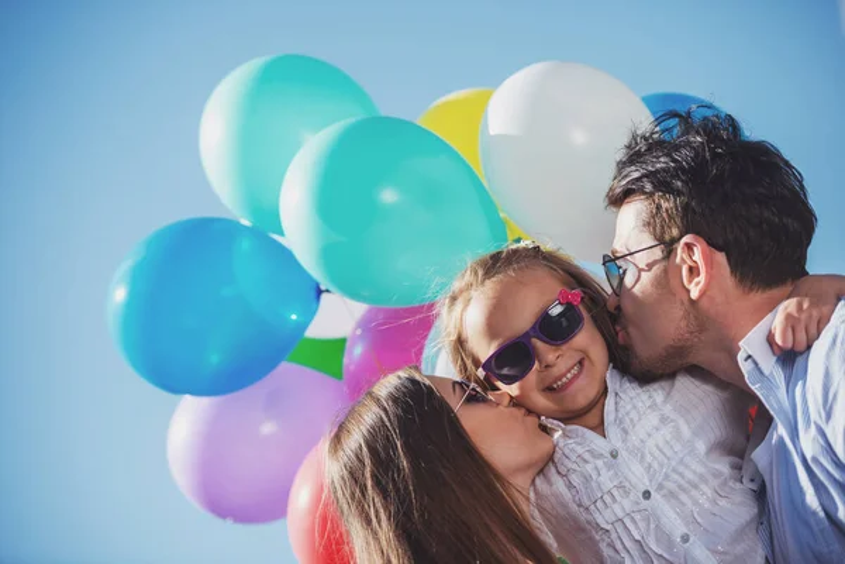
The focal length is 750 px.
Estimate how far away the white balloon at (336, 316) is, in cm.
360.4
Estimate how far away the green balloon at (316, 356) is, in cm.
373.4
